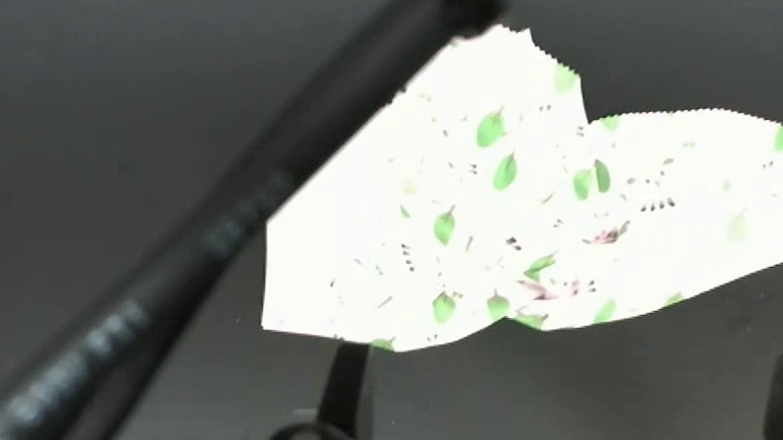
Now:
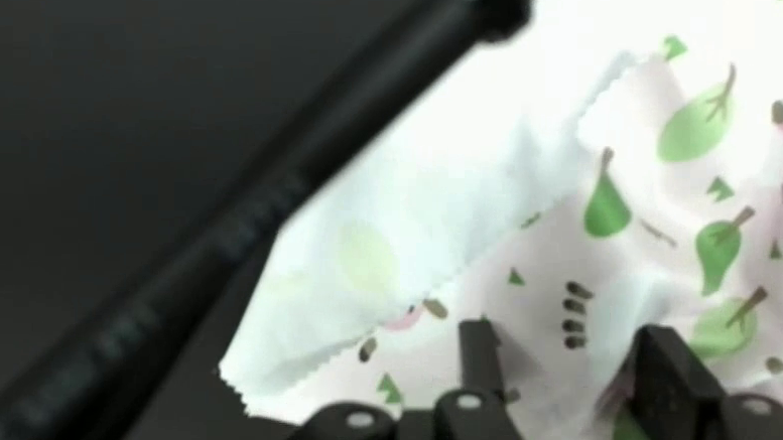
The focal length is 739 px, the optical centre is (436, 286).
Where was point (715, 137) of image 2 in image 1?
[423, 182]
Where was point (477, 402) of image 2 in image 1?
on the gripper
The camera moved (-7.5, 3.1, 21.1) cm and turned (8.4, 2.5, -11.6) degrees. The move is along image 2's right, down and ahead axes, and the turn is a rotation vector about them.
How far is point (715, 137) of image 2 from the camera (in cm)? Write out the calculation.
Match in image 1: (423, 182)
Lens distortion: small
Corrected for the turn = (423, 182) rotated by (-8.4, -2.5, 11.6) degrees = (401, 287)
Shift in x = 401 - 715 = -314 px
Pixels from centre = 401 - 436 = -35 px
Depth = (focal length * move right - pixels from centre * move ahead) / shift = (739 * (-7.5) - (-35) * 21.1) / (-314) = (-5542.5 - (-738.5)) / (-314) = -4804 / (-314) = 15.3 cm
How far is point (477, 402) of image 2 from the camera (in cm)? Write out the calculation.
Match in image 1: it moves with the camera, so can't triangulate
Depth ≈ 12.7 cm
